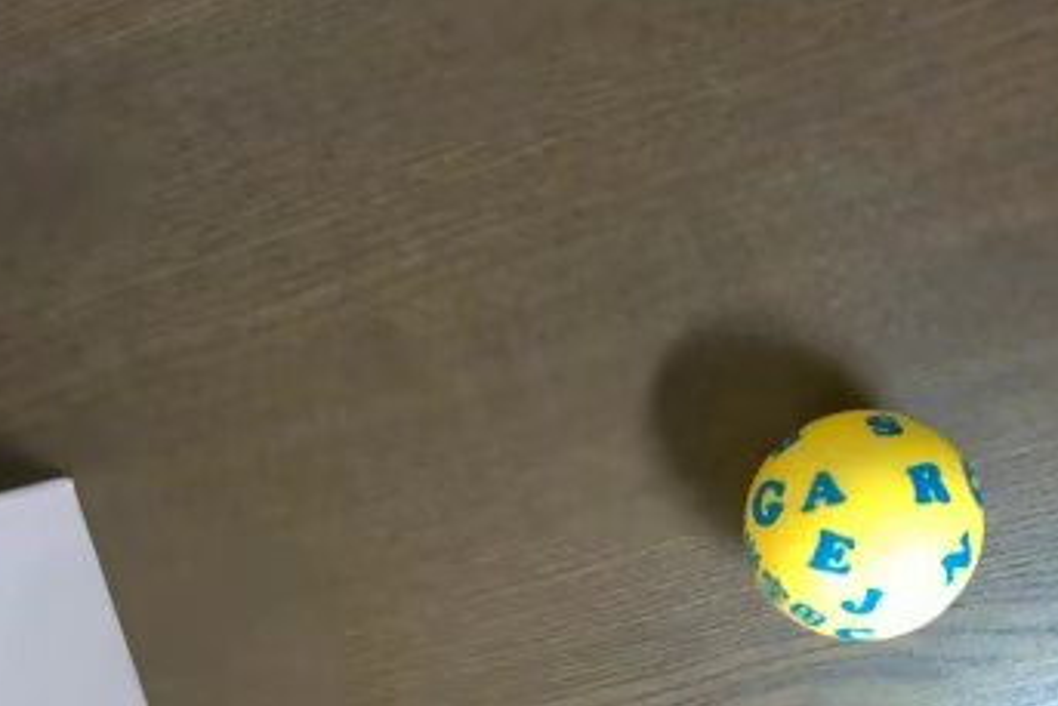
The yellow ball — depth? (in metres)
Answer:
The yellow ball has a depth from the camera of 0.261 m.
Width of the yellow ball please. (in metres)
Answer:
In reality, the yellow ball is 0.062 m wide.
